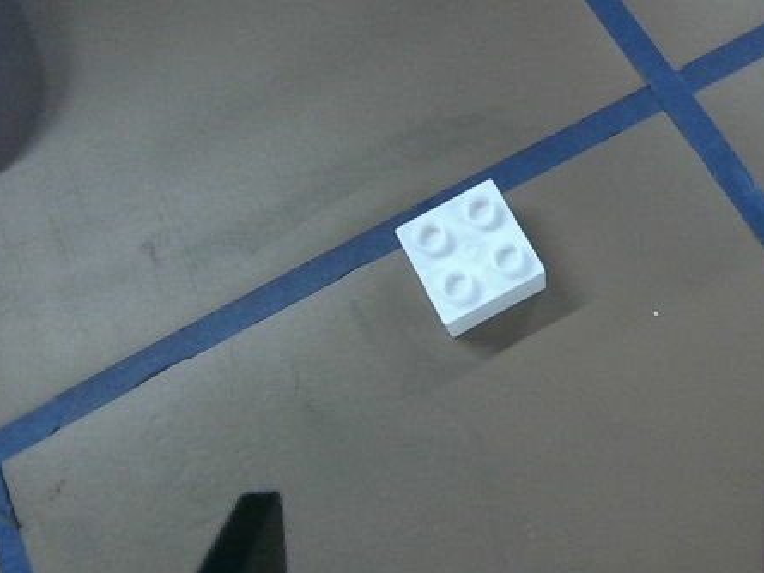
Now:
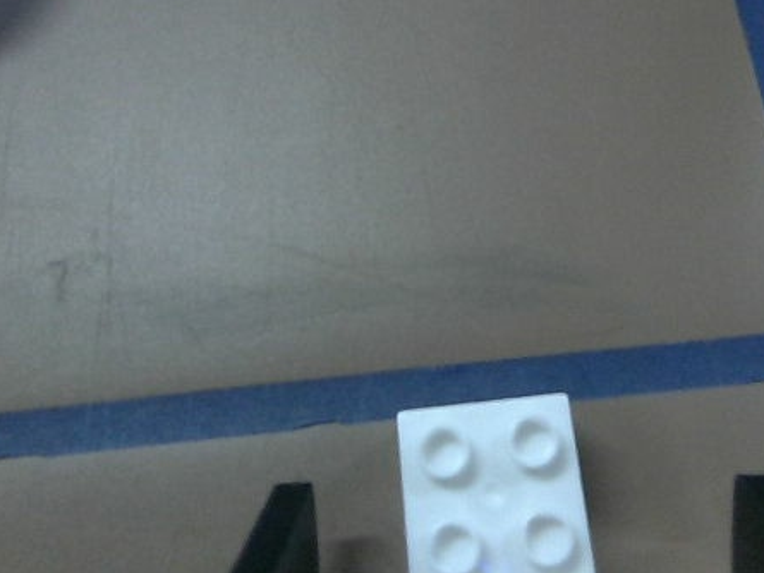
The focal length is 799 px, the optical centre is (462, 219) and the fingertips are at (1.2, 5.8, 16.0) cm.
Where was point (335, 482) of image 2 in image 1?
[376, 298]
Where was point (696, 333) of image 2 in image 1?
[565, 122]
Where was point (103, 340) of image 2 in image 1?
[196, 277]
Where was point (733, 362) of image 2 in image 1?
[595, 129]
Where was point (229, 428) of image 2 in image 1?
[298, 294]
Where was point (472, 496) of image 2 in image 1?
[457, 255]
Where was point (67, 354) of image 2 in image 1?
[177, 294]
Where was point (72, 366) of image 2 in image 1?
[183, 300]
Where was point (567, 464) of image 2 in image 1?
[505, 216]
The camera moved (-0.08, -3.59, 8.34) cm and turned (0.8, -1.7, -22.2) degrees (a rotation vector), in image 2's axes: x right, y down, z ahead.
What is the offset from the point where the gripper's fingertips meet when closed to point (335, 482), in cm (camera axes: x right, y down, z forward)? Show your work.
In image 1: (376, 298)
Lens distortion: small
With the camera's turn undone = (376, 298) rotated by (-0.8, 1.7, 22.2) degrees = (374, 275)
Disparity in y = 275 - 482 = -207 px
Pixels from centre = 275 - 219 = 56 px
Depth = (focal length · move down - pixels from centre · move ahead) / disparity = (799 · (-3.59) - 56 · 8.34) / (-207) = (-2868.41 - 467.04) / (-207) = -3335.45 / (-207) = 16.1 cm
Right of the camera = (x - centre x) · depth / focal length = (335 - 462) · 16.1 / 799 = -2.6 cm
Down from the camera = (y - centre y) · depth / focal length = (482 - 219) · 16.1 / 799 = 5.3 cm
Offset = (right, down, depth) - fingertips = (-2.6, 5.3, 16.1) - (1.2, 5.8, 16.0) = (-3.8, -0.5, 0.1) cm
Between the fingers? maybe
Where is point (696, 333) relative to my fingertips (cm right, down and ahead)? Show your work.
In image 1: (565, 122)
Lens distortion: small
With the camera's turn undone = (565, 122) rotated by (-0.8, 1.7, 22.2) degrees = (616, 183)
Disparity in y = 183 - 333 = -150 px
Pixels from centre = 183 - 219 = -36 px
Depth = (focal length · move down - pixels from centre · move ahead) / disparity = (799 · (-3.59) - (-36) · 8.34) / (-150) = (-2868.41 - (-300.24)) / (-150) = -2568.17 / (-150) = 17.1 cm
Right of the camera = (x - centre x) · depth / focal length = (696 - 462) · 17.1 / 799 = 5.0 cm
Down from the camera = (y - centre y) · depth / focal length = (333 - 219) · 17.1 / 799 = 2.4 cm
Offset = (right, down, depth) - fingertips = (5.0, 2.4, 17.1) - (1.2, 5.8, 16.0) = (3.8, -3.4, 1.1) cm
Between the fingers? no
